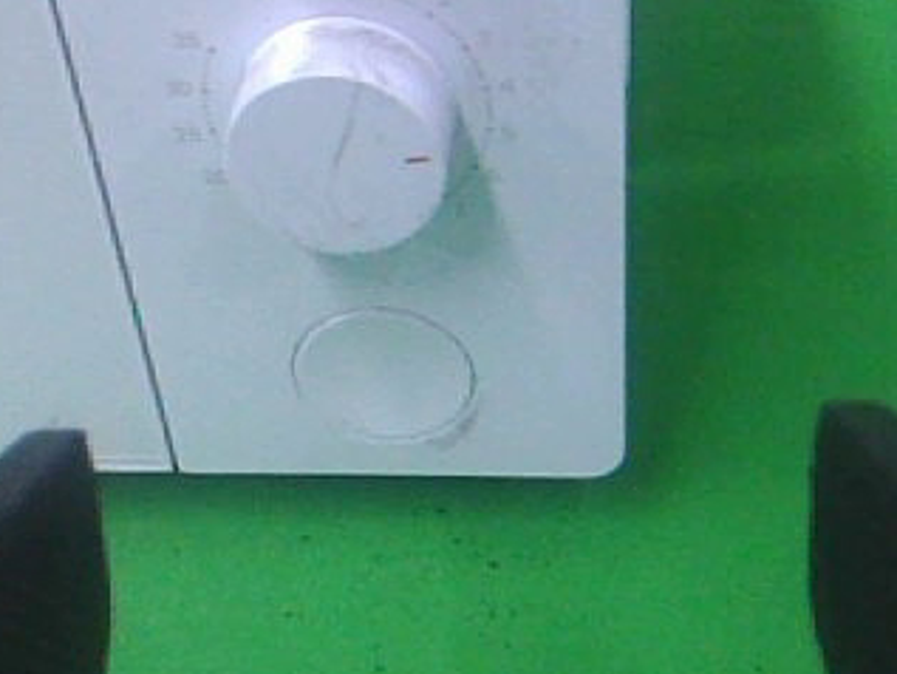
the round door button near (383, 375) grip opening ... 35mm.
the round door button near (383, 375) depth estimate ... 274mm.
